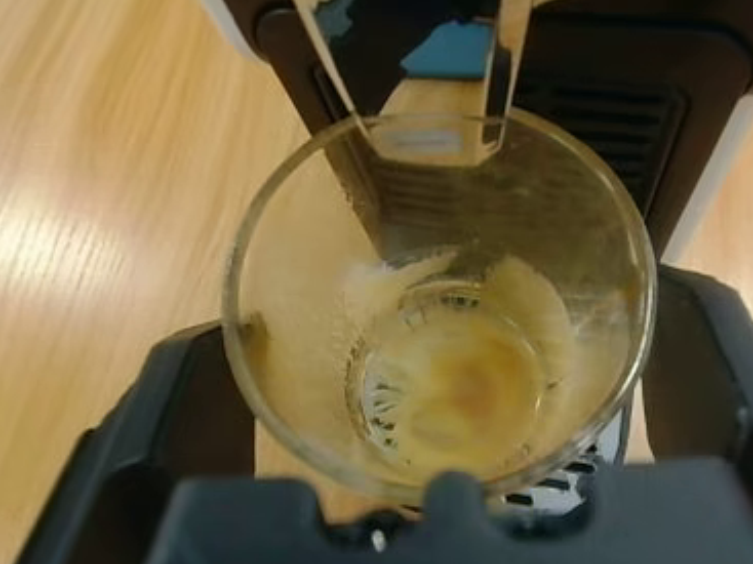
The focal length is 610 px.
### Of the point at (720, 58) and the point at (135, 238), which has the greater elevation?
The point at (720, 58)

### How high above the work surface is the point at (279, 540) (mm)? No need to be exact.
148 mm

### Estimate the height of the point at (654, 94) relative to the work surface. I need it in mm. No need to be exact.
113 mm

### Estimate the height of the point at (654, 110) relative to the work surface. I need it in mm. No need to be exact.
110 mm

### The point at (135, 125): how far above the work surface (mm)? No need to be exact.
0 mm

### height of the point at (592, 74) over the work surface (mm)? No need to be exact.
117 mm

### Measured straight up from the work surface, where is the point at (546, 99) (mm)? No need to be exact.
111 mm

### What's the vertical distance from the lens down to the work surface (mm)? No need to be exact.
201 mm

